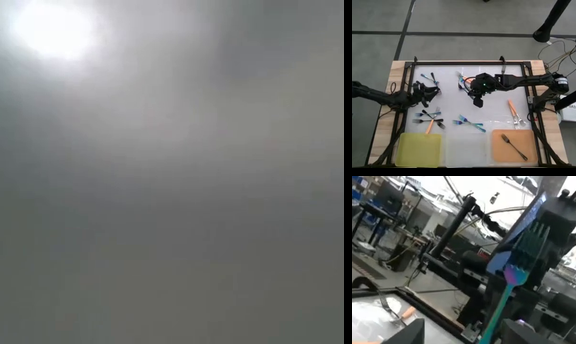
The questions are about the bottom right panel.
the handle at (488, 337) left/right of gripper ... right
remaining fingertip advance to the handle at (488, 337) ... 5 in
